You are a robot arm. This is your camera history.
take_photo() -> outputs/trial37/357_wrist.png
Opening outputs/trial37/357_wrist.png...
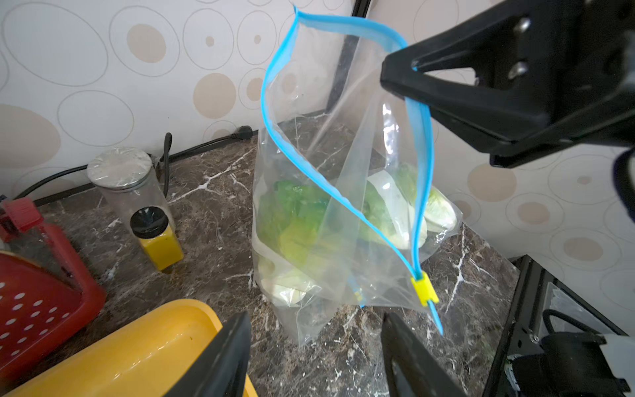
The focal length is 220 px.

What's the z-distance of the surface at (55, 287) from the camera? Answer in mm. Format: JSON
{"answer_mm": 254}
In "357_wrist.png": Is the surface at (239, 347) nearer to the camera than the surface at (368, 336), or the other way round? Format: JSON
{"answer": "surface at (239, 347)"}
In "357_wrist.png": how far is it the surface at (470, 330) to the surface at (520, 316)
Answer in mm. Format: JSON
{"answer_mm": 140}
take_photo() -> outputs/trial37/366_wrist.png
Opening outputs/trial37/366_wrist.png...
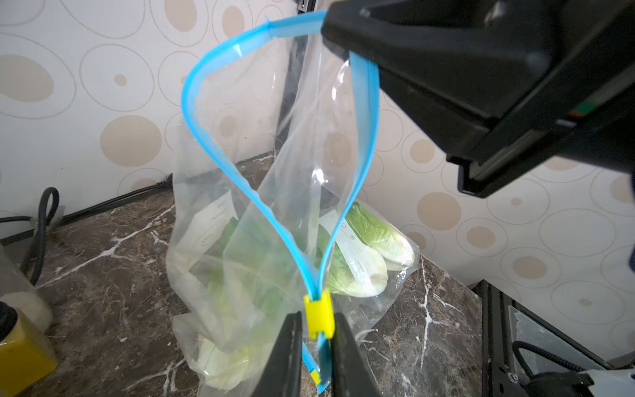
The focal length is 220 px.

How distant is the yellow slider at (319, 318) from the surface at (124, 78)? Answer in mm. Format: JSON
{"answer_mm": 518}
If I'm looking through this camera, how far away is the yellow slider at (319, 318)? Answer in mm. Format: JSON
{"answer_mm": 82}
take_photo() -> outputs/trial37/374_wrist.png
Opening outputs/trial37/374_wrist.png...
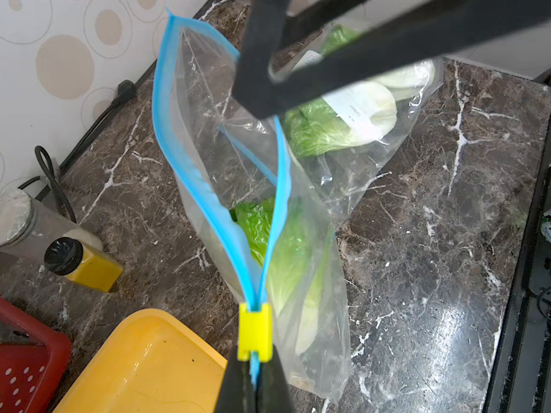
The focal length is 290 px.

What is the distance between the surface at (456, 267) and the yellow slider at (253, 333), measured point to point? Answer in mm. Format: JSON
{"answer_mm": 421}
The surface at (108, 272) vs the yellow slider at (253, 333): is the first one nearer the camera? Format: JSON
{"answer": false}
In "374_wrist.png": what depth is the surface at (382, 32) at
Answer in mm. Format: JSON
{"answer_mm": 76}
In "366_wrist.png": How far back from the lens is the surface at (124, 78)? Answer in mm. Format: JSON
{"answer_mm": 392}
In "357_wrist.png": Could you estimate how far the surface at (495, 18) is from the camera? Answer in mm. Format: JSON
{"answer_mm": 112}
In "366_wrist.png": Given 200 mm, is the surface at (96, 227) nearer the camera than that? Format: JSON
{"answer": false}
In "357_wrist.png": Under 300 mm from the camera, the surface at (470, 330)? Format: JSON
{"answer": false}
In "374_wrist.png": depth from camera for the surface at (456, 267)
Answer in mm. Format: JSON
{"answer_mm": 418}
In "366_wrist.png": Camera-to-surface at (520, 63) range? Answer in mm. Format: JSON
{"answer_mm": 62}
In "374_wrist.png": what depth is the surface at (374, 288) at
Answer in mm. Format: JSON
{"answer_mm": 413}
